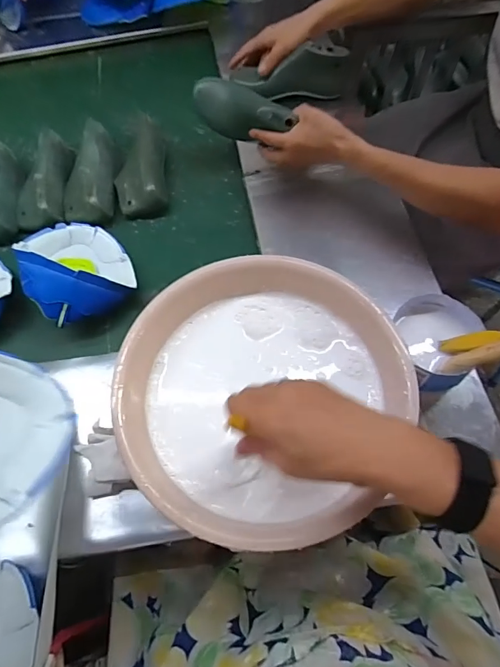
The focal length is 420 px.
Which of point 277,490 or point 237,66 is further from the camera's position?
point 237,66

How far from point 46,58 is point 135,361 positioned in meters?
0.925

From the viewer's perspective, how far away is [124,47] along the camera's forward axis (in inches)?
38.77

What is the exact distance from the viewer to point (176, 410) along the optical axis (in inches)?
19.18

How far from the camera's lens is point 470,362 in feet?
1.496

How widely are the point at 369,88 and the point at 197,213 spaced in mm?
1030

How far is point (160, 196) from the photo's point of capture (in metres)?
0.722

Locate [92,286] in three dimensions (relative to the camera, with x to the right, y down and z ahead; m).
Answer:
(-0.222, -0.066, 0.598)

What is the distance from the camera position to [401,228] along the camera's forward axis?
2.134 ft

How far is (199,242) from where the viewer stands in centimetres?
73.5

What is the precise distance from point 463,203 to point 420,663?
1.718 ft

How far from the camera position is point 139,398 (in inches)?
18.47

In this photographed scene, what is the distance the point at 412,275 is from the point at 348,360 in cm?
22.6

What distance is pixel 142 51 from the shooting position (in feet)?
3.191

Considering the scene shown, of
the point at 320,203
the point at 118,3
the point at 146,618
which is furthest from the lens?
the point at 118,3

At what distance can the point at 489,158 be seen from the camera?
0.801 meters

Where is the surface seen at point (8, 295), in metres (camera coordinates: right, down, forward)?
(-0.365, -0.058, 0.640)

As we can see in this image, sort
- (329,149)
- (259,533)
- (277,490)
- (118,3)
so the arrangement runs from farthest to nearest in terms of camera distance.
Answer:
1. (118,3)
2. (329,149)
3. (277,490)
4. (259,533)

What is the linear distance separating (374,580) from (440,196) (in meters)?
0.507

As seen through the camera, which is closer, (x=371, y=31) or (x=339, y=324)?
(x=339, y=324)

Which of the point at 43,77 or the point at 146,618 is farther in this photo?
the point at 43,77

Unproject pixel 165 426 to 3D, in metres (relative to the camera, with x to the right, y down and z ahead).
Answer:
(-0.096, 0.105, 0.478)

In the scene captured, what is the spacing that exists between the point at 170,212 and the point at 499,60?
62.8 cm
